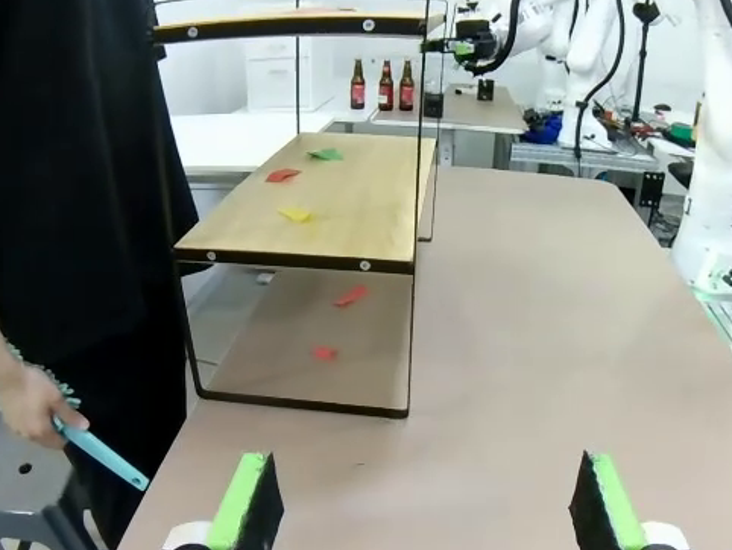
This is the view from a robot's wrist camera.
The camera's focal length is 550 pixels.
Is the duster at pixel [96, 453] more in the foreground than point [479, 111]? Yes
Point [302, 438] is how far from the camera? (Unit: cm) 47.3 cm
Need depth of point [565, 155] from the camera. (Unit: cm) 203.0 cm
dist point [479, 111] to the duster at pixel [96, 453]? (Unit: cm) 209.2 cm
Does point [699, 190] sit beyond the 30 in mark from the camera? Yes
